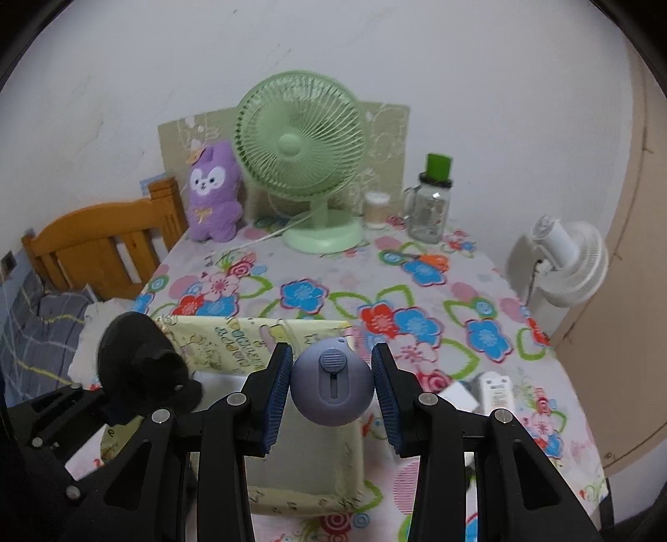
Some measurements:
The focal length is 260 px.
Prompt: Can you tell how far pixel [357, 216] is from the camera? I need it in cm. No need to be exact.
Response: It's 61 centimeters away.

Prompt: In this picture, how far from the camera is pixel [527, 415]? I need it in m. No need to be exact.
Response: About 0.22 meters from the camera.

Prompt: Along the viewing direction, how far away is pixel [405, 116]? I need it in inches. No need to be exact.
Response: It's about 19 inches away.

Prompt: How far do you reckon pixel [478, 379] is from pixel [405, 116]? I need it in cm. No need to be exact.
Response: approx 54 centimeters

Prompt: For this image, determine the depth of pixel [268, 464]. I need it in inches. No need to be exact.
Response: It's about 8 inches away.

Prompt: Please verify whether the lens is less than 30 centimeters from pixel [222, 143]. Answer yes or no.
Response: No.

